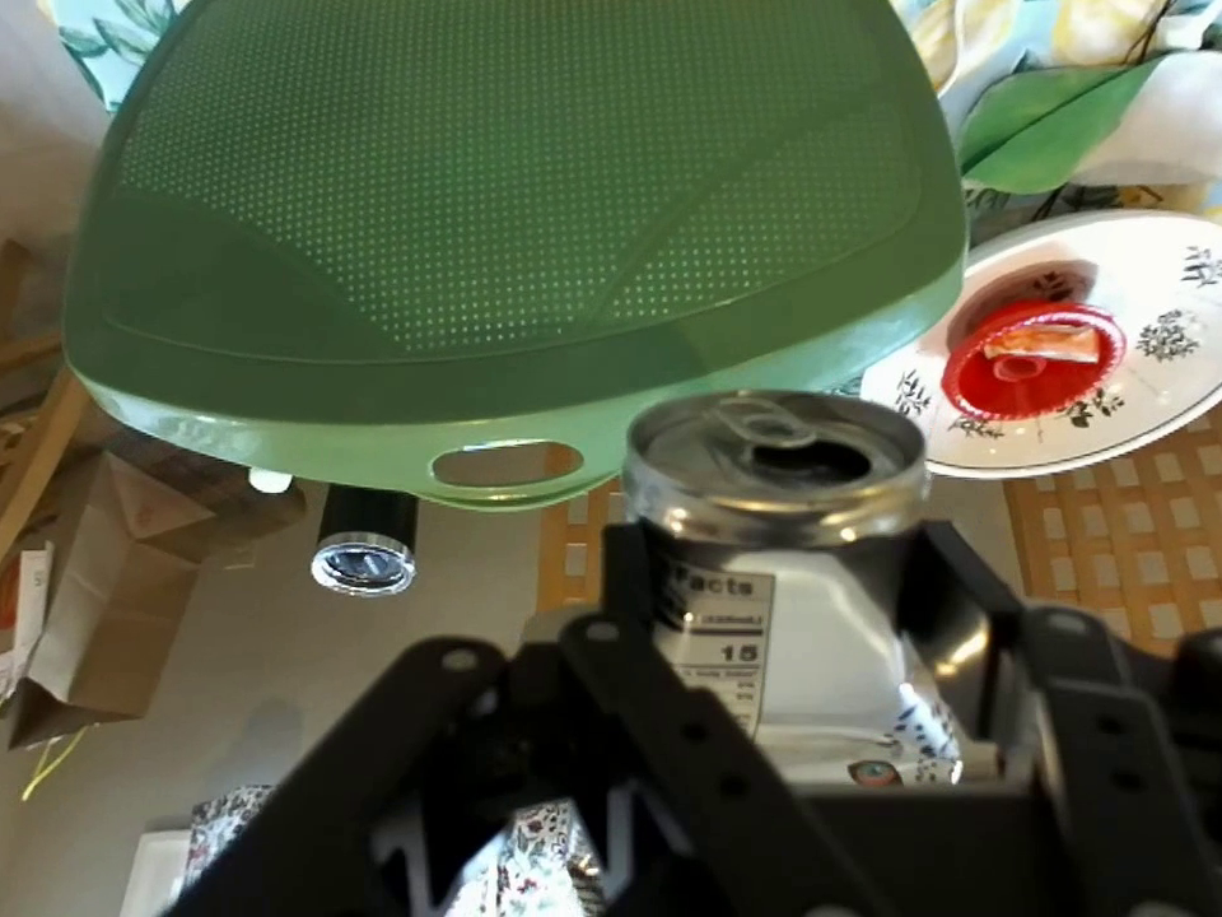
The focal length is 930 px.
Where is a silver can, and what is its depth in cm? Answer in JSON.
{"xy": [775, 475], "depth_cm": 16.1}
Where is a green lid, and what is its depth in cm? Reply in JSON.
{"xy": [475, 220], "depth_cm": 26.3}
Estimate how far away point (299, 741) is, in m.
1.78
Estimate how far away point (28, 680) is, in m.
1.39
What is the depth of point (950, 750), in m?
0.16
